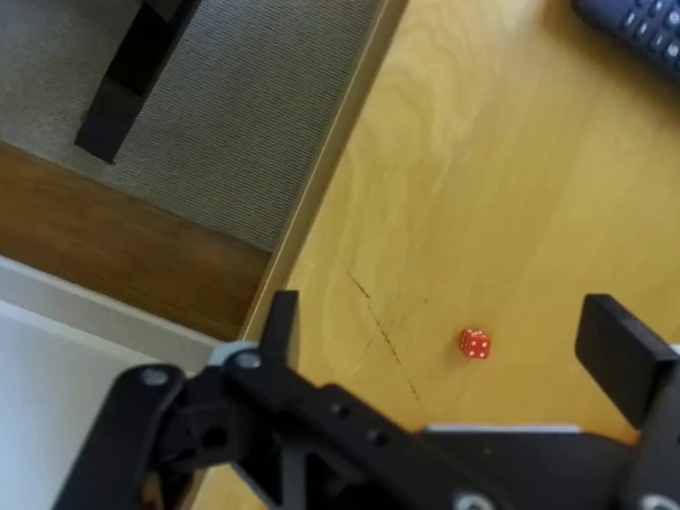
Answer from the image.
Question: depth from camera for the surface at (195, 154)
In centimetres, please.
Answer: About 108.7 cm.

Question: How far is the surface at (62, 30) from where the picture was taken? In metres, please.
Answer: About 1.012 m.

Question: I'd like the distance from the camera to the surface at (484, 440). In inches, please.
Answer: About 3.7 in.

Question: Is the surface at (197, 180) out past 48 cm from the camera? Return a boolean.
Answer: True

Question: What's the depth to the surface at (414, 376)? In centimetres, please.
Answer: About 35.9 cm.

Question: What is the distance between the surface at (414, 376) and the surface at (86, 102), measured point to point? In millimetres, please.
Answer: About 969 mm.

